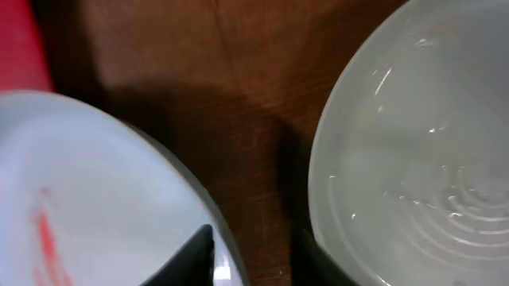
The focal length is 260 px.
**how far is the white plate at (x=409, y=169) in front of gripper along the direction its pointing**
around 3.9 centimetres

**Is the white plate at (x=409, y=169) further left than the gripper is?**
no

